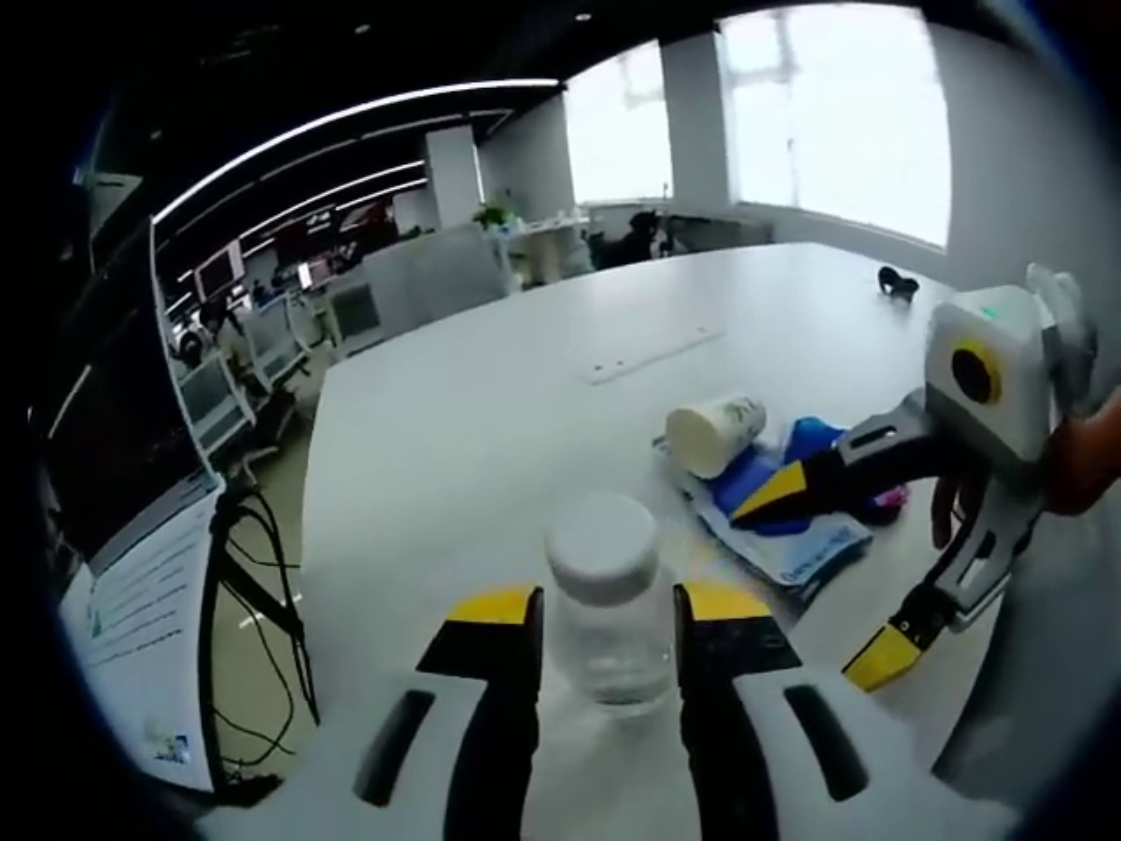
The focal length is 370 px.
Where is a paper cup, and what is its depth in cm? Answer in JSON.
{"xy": [710, 433], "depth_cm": 30.6}
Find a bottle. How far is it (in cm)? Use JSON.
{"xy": [608, 608], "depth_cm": 9.8}
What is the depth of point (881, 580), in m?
0.22
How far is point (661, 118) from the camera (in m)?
2.44
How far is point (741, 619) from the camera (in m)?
0.08
